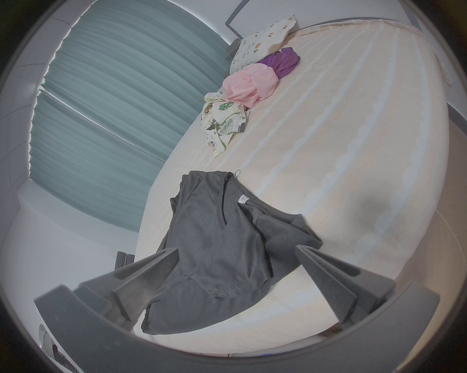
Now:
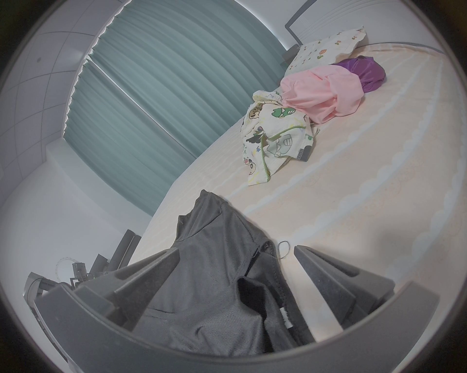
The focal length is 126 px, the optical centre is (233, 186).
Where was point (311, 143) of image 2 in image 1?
[244, 121]
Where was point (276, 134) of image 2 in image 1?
[223, 120]
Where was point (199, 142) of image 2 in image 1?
[164, 146]
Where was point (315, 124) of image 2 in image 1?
[248, 108]
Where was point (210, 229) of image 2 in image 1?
[197, 191]
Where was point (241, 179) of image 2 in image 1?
[209, 156]
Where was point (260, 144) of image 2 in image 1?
[215, 129]
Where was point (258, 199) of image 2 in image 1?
[221, 160]
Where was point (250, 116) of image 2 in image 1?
[205, 112]
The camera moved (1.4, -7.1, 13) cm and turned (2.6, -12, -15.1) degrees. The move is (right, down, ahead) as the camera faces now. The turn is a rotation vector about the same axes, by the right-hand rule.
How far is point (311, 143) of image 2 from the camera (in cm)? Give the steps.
In image 1: (244, 121)
Lens distortion: too large to triangulate
Depth ≈ 17.8 cm
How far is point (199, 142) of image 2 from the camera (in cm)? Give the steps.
In image 1: (164, 146)
Lens distortion: too large to triangulate
Depth ≈ 153.7 cm
